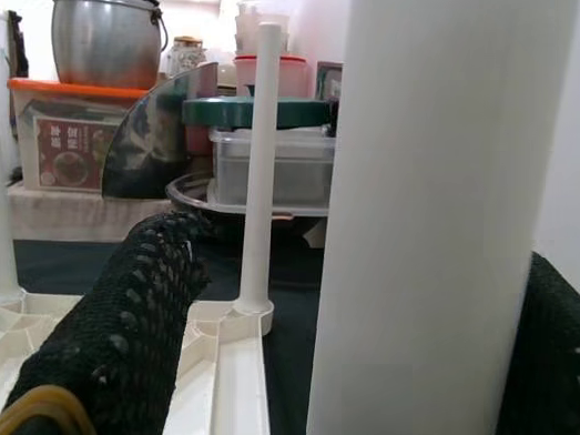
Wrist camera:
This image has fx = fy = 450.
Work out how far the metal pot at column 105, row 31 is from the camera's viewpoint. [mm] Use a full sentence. The z-distance from the camera to the metal pot at column 105, row 31 is 1041 mm.
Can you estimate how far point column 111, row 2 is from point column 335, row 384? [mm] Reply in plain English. Straight-line distance, point column 335, row 384 to point column 111, row 2: 1172 mm.
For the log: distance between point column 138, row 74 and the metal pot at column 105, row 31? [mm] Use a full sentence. The 3D distance between point column 138, row 74 and the metal pot at column 105, row 31 comes to 124 mm.
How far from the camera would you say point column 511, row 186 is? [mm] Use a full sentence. The camera sees point column 511, row 186 at a depth of 64 mm.
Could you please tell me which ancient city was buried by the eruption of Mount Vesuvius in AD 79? The Roman city of Pompeii was buried by that eruption.
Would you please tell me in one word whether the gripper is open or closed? Open
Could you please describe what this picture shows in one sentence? A close-up view past black mesh-textured gripper fingers shows a large white cylindrical object and a white plastic rack, with a metal pot, plastic containers and other household items stored behind them.
